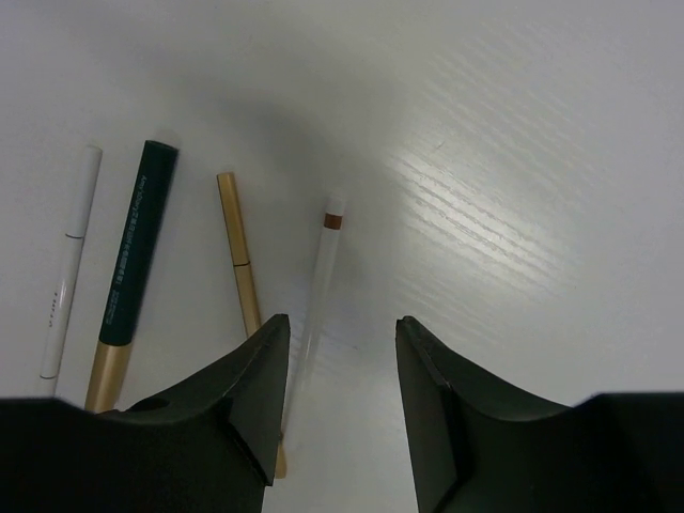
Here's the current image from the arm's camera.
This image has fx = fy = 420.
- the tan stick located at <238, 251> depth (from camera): 18.5 cm
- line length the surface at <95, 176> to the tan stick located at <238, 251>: 7.0 cm
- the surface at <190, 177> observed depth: 18.1 cm
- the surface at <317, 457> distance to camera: 21.4 cm
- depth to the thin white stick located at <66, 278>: 19.3 cm
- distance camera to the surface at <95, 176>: 18.2 cm
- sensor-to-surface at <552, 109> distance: 17.2 cm
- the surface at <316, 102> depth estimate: 17.3 cm
